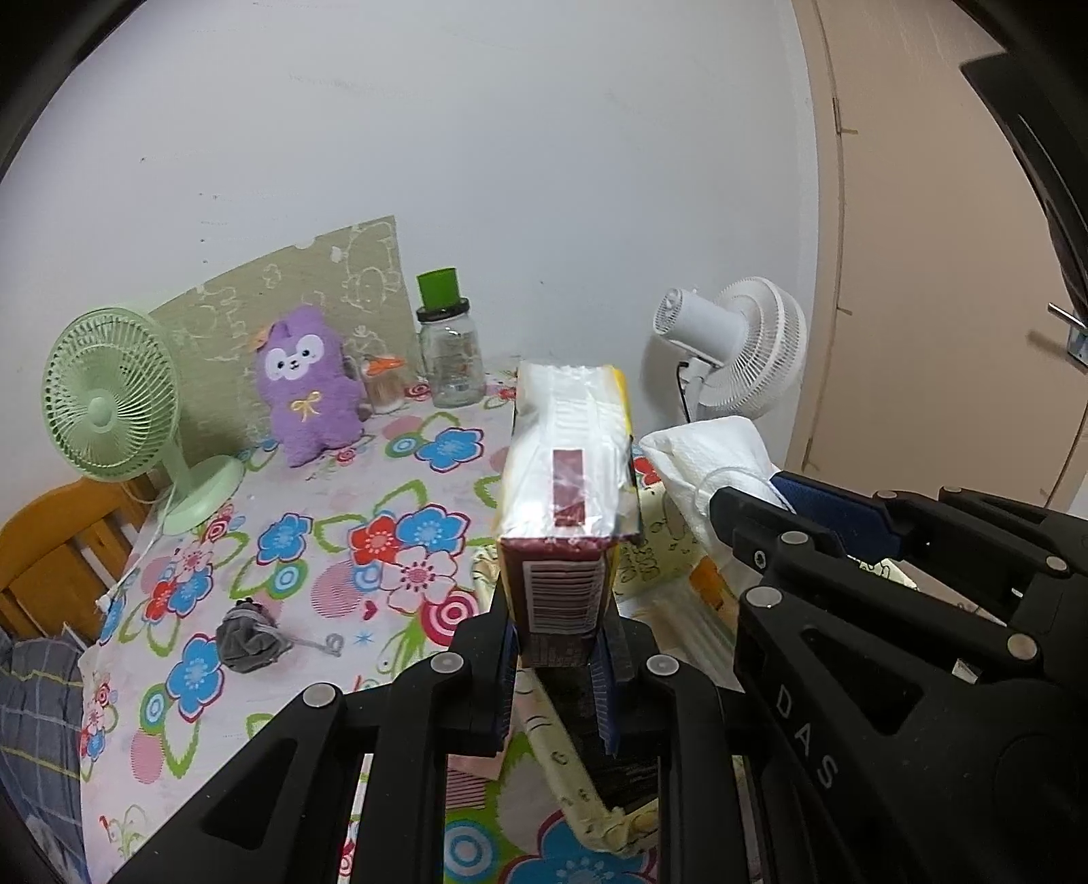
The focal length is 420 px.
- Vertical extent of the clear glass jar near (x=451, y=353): 0.128 metres
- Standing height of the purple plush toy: 0.165 metres
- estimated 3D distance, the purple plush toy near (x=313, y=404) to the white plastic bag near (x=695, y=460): 0.502 metres
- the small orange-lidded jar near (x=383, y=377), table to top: 0.081 metres
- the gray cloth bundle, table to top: 0.037 metres
